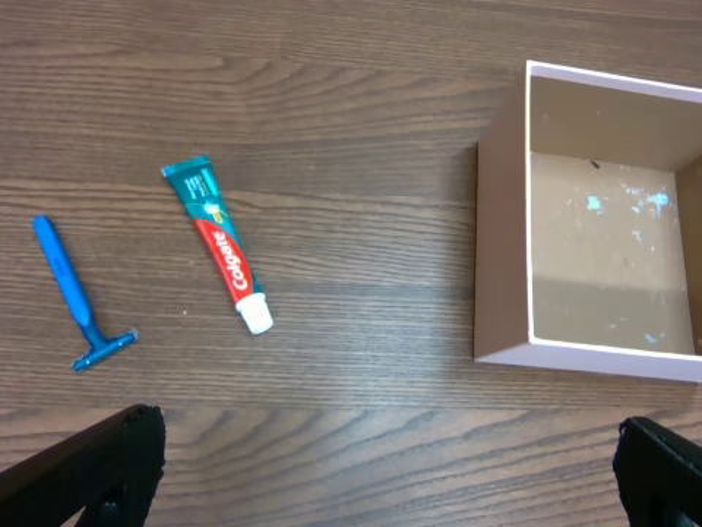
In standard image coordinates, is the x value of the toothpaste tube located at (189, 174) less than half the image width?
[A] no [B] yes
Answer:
B
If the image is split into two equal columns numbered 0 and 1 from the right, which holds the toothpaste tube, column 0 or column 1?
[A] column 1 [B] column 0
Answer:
A
